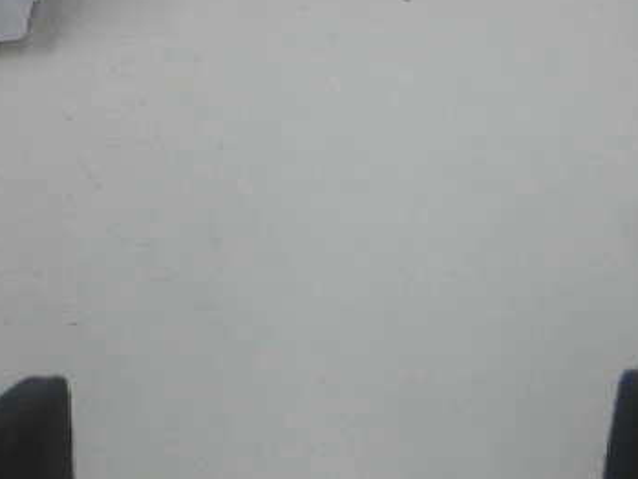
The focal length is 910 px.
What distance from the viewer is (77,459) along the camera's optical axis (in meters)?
0.368

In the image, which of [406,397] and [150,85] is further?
[150,85]

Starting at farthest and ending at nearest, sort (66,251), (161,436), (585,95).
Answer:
(585,95) → (66,251) → (161,436)

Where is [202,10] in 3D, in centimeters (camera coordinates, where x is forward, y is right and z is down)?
(53.6, -6.9, -13.6)

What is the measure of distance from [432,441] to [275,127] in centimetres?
18.9

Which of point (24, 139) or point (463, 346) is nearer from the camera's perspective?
point (463, 346)

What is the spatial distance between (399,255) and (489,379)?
0.240 ft

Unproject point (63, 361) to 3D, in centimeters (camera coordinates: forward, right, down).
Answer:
(39.5, -10.9, 5.1)

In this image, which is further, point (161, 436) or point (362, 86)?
point (362, 86)

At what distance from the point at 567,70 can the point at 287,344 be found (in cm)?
22.7

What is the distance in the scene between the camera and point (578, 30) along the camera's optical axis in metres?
0.515

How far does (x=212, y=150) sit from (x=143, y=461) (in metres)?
0.167

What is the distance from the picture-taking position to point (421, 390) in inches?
14.92

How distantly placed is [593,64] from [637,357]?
0.184m

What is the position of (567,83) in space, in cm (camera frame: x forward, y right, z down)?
(48.8, 13.5, -8.5)

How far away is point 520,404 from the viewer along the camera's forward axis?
1.225 feet

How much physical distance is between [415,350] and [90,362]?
5.45 inches

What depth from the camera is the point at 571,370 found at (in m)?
0.382

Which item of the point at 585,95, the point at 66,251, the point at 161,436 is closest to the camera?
the point at 161,436

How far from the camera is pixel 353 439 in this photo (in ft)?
1.205

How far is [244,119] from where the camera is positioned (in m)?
0.479

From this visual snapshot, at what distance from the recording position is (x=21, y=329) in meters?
0.405

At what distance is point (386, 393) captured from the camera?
379 mm
